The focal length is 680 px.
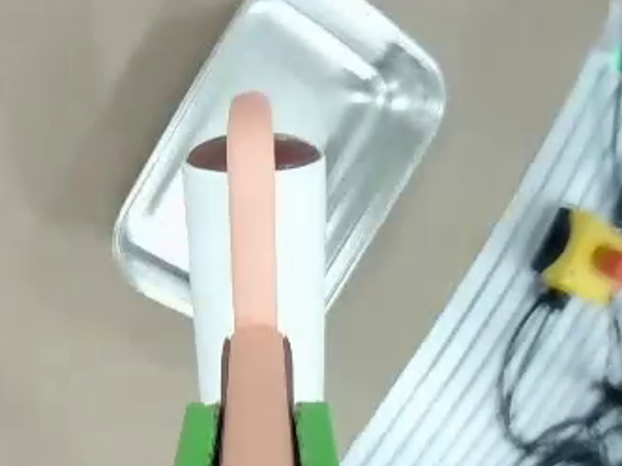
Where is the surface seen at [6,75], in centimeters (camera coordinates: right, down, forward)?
(-16.1, -8.6, 33.1)

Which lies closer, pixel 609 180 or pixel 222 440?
pixel 222 440

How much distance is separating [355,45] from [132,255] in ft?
0.576

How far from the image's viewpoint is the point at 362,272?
443 millimetres

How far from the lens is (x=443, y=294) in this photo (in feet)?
1.553

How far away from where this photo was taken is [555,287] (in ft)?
2.192

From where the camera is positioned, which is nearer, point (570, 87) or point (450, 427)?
point (570, 87)

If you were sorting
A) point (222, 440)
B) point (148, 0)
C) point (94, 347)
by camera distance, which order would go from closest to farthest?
point (222, 440) → point (148, 0) → point (94, 347)

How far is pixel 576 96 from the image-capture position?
0.663 metres

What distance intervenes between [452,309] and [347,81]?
32.8cm

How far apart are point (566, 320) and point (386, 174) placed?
0.445 meters

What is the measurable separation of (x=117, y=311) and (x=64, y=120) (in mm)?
116

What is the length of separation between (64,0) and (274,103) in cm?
13.3

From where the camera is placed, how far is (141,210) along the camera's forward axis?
37.5cm

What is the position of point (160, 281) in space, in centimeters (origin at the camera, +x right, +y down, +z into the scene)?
(-8.0, 2.6, 35.3)

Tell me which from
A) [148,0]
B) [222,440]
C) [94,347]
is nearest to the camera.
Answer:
[222,440]

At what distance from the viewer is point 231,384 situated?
139mm

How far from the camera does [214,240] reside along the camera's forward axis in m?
0.185

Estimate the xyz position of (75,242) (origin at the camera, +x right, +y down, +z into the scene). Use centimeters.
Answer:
(-13.2, 0.5, 36.8)

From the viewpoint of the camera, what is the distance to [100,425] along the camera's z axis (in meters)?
0.399

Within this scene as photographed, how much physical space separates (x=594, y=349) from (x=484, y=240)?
0.381 meters

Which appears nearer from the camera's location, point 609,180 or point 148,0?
point 148,0

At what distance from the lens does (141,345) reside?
1.302 ft
